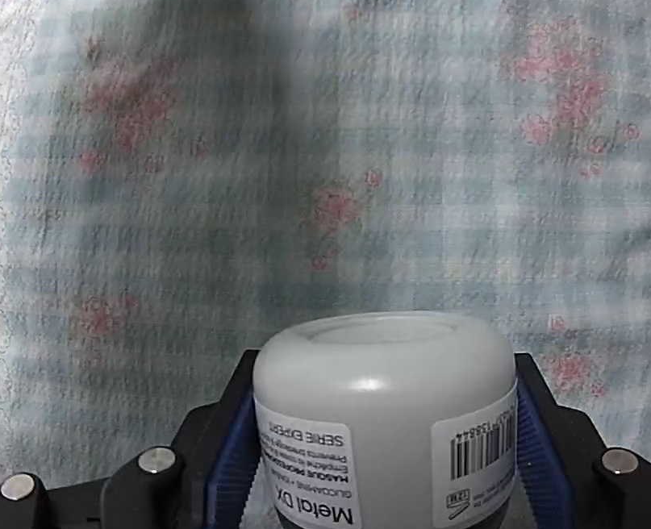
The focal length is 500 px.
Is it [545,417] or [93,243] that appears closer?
[545,417]

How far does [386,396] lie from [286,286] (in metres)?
0.099

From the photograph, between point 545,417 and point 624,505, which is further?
point 545,417

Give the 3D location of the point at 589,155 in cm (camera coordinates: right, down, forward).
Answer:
(10.2, -4.2, 16.9)

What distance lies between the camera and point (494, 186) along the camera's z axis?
0.566ft

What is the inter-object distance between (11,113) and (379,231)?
0.177 metres

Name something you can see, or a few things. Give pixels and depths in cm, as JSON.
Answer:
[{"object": "bedspread", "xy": [465, 90], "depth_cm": 17.4}, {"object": "grey jar", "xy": [384, 438], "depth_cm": 8.2}]

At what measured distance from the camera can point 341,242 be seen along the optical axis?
0.177m

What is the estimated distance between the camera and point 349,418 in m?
0.084

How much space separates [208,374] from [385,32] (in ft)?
0.481

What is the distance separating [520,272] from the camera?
0.171 meters

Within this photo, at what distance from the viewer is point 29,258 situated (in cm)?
18.5

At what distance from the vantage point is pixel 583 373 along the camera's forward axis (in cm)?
16.9

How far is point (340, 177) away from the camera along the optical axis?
6.98 inches

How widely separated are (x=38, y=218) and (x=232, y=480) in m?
0.157

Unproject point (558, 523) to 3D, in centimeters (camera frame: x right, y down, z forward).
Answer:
(3.7, 4.4, 6.7)

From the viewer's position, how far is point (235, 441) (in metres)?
0.090

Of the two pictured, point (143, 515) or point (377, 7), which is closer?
point (143, 515)
